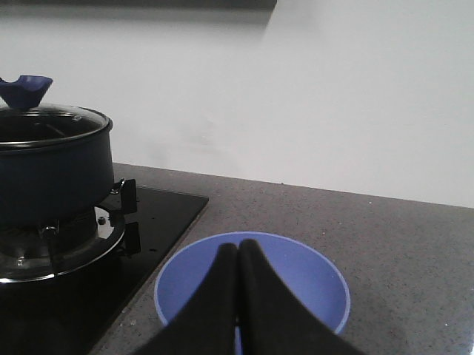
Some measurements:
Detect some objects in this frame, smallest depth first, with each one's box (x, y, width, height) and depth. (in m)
- blue bowl: [154, 231, 196, 103]; 0.323 m
- black cooking pot: [0, 75, 114, 151]; 0.348 m
- black gas stove: [0, 180, 208, 175]; 0.368 m

